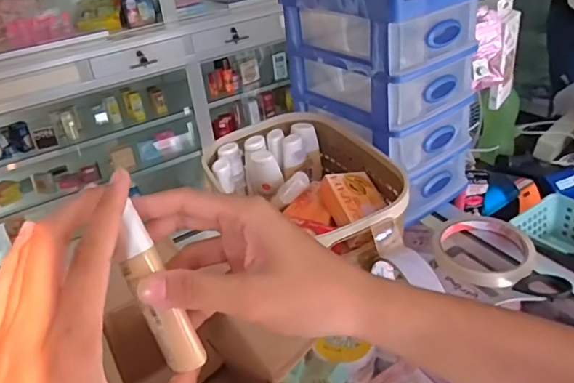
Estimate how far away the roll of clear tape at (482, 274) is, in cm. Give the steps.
Endpoints: (433, 251), (536, 251)
Actual size ≈ 10.5 cm
Size in pixels = 536 − 433 = 103 px
Focal length ≈ 480 px
Distance = focal length × actual size ÷ size in pixels = 480 × 10.5 ÷ 103 = 48.9 cm
